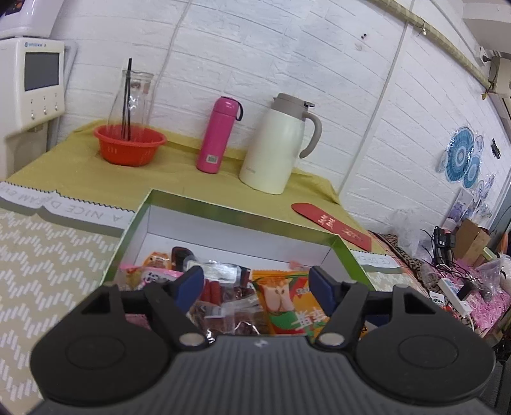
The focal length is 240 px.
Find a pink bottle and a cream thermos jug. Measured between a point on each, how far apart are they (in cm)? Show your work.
Pink bottle: at (224, 113), depth ≈ 54.5 cm
Cream thermos jug: at (274, 149), depth ≈ 58.1 cm
Difference across the image ≈ 15.0 cm
Depth difference = 58.1 - 54.5 = 3.6 cm
Straight-line distance = sqrt(difference across the image^2 + depth difference^2) = sqrt(15.0^2 + 3.6^2) = 15.4 cm
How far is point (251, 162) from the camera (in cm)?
61.1
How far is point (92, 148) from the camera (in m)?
0.463
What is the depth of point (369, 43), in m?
0.578
